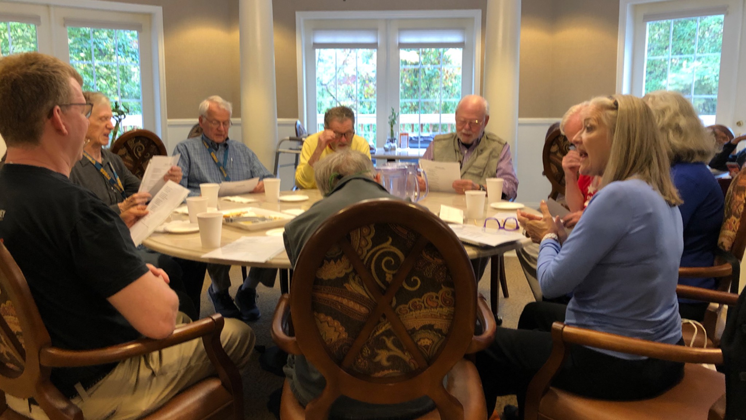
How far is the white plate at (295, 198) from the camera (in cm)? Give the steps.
Opposite edges: (278, 198), (308, 198)
Real span ≈ 14.3 cm
Span in pixels = 308 - 278 = 30 px
Focal length ≈ 550 px
Depth = focal length · real span / span in pixels = 550 · 14.3 / 30 = 262.2 cm
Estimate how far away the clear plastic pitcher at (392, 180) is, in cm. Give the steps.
Opposite edges: (403, 166), (403, 199)
Real span ≈ 12.7 cm
Span in pixels = 199 - 166 = 33 px
Depth = focal length · real span / span in pixels = 550 · 12.7 / 33 = 211.7 cm
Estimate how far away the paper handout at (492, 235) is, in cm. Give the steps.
Opposite edges: (449, 227), (526, 238)
Real span ≈ 25.0 cm
Span in pixels = √((526 - 449)² + (238 - 227)²) = 78 px
Depth = focal length · real span / span in pixels = 550 · 25.0 / 78 = 176.3 cm
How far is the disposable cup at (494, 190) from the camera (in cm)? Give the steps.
Opposite edges: (494, 177), (494, 202)
Real span ≈ 11.3 cm
Span in pixels = 202 - 177 = 25 px
Depth = focal length · real span / span in pixels = 550 · 11.3 / 25 = 248.6 cm
